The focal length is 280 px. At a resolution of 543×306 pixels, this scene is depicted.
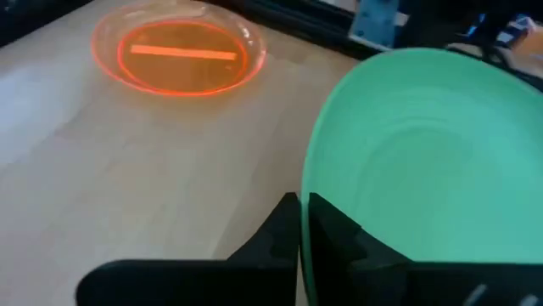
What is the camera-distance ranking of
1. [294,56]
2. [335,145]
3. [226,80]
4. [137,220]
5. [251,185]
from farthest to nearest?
[294,56], [226,80], [251,185], [137,220], [335,145]

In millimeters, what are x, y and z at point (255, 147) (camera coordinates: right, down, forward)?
(-15, -7, 220)

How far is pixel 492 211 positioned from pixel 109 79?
0.297 meters

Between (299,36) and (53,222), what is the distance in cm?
29.5

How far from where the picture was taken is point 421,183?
0.515 ft

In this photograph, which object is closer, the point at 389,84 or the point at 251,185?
the point at 389,84

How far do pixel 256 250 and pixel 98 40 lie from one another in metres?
0.295

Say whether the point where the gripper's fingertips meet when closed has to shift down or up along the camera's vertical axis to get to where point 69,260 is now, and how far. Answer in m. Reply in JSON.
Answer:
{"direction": "down", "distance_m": 0.039}

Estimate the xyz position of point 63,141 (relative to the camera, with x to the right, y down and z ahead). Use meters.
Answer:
(-0.150, -0.010, 0.193)

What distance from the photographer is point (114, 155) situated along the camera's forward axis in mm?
194

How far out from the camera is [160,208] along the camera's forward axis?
17.7 centimetres

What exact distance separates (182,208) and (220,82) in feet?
0.427

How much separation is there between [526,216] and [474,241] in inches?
1.36

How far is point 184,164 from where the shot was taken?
20.0 cm

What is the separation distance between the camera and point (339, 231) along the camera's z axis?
72 millimetres

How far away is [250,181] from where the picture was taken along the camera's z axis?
201 mm

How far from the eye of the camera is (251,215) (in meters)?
0.185

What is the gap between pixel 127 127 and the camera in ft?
0.691

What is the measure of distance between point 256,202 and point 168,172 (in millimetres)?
66

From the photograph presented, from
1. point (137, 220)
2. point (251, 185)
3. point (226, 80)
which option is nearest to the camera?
point (137, 220)

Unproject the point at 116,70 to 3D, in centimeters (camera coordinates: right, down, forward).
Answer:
(-14.1, -7.7, 24.5)

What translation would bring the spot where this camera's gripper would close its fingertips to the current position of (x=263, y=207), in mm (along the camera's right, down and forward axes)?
(-17, 17, 81)

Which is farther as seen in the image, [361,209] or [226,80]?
[226,80]

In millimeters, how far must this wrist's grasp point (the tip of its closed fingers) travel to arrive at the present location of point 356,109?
64

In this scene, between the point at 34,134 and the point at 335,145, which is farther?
the point at 34,134

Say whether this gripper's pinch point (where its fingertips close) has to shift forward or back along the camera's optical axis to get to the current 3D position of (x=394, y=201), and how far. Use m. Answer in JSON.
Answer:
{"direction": "forward", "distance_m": 0.043}

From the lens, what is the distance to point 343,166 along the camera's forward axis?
5.56 inches
